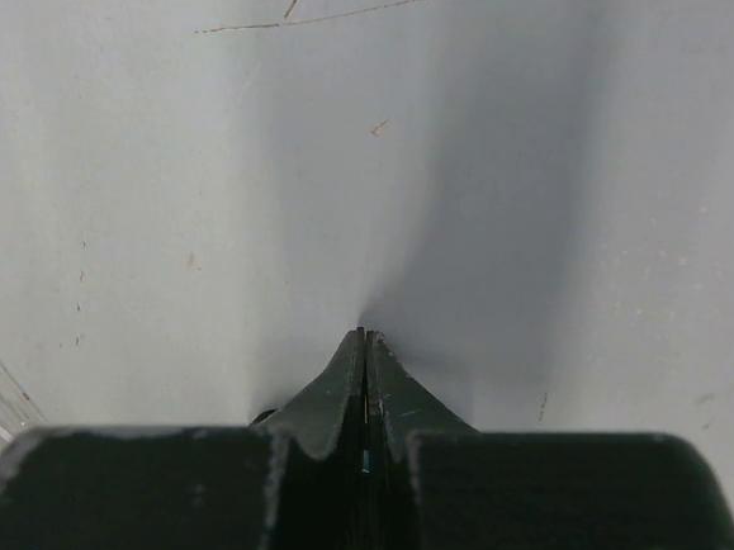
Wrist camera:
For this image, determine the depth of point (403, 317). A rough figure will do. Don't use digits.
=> fourteen centimetres
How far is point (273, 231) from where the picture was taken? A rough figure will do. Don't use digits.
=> fifteen centimetres
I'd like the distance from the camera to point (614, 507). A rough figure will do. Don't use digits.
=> three centimetres
